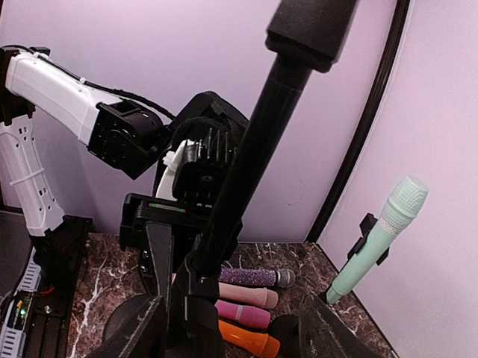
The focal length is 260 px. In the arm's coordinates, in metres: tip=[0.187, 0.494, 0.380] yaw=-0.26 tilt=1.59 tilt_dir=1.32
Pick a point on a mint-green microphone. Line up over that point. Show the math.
Mint-green microphone: pixel (378, 239)
Spot straight below the gripper: (232, 309)
Gap right in the image ~ 0.205 m
Gap up in the image ~ 0.164 m
Image right, in the arm's axes = (cos(yaw), sin(yaw)) = (cos(-0.26), sin(-0.26)) = (0.966, -0.257)
Image up, in the arm's axes = (-sin(yaw), cos(yaw)) = (0.257, 0.966)
Move = gap right * image right + gap up * image up = 0.205 * (0.966, -0.257) + 0.164 * (0.257, 0.966) = (0.240, 0.106) m
Target = tip + move = (0.187, 0.494) + (0.240, 0.106) = (0.427, 0.600) m
Length of the move = sqrt(0.240**2 + 0.106**2) = 0.262 m
Lined up before the move (within 0.02 m)? 0.262 >= 0.02, so no
